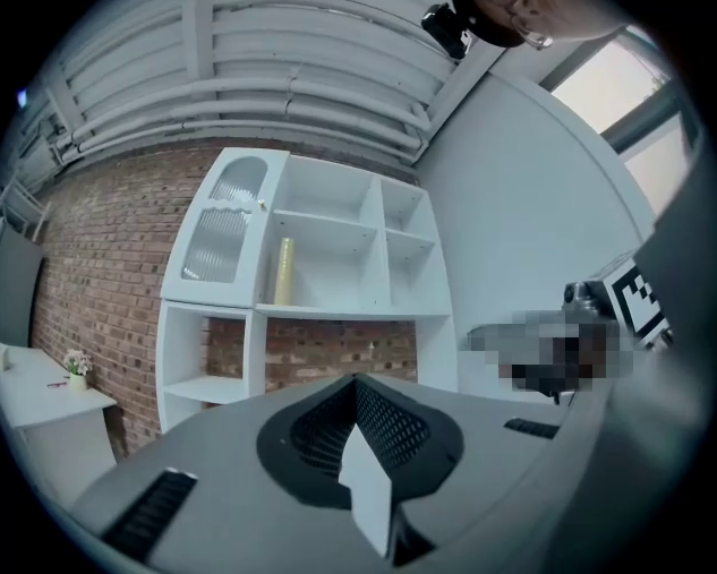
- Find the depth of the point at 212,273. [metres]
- 0.394 metres
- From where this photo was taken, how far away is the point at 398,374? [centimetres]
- 83.3 centimetres
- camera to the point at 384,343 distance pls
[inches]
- 33.6 inches
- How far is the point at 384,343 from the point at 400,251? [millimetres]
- 470 millimetres
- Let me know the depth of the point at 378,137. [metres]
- 1.027 metres
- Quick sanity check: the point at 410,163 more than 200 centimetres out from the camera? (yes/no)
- no
